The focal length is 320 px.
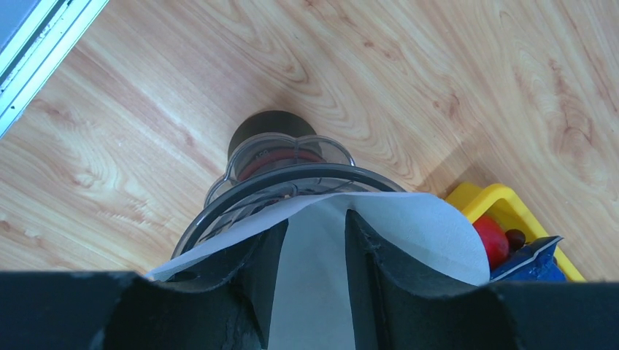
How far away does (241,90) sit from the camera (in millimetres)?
288

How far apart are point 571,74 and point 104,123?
480 mm

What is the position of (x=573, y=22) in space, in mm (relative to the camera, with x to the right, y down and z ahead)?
(271, -163, 327)

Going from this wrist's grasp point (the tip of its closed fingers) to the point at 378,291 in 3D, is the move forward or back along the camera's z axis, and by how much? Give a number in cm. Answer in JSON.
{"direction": "back", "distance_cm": 7.6}

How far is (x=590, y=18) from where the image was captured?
0.329 metres

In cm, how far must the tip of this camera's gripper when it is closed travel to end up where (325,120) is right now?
17.9

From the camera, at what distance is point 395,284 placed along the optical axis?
0.210ft

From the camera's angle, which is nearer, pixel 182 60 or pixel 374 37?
pixel 182 60

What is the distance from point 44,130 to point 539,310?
35.2cm

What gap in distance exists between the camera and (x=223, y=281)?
67 mm

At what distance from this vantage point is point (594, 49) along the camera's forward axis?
342mm

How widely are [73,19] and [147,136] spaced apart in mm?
109

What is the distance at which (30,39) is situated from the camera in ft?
0.866

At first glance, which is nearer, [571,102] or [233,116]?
[233,116]

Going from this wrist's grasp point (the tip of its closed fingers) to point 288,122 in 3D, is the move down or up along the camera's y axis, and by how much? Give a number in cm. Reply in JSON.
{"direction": "up", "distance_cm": 6.9}

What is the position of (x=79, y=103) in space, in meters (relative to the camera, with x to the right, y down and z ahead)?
(-0.201, -0.063, 0.266)

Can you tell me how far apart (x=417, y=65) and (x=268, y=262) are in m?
0.275

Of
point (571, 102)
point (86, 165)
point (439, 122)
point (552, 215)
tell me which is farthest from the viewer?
point (552, 215)

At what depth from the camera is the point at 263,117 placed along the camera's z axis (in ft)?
0.968

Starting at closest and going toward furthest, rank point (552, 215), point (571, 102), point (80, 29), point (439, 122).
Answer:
point (80, 29) → point (439, 122) → point (571, 102) → point (552, 215)

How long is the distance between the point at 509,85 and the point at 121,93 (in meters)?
0.383

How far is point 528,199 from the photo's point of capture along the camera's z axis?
0.393 metres

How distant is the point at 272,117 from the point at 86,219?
0.203 m

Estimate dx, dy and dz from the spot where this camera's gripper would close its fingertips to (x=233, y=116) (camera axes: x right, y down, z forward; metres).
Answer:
(-0.074, -0.075, 0.145)

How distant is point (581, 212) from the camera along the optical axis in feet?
1.368

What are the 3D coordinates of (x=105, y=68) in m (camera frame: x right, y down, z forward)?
(-0.176, -0.092, 0.262)

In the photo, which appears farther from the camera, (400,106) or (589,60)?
(589,60)
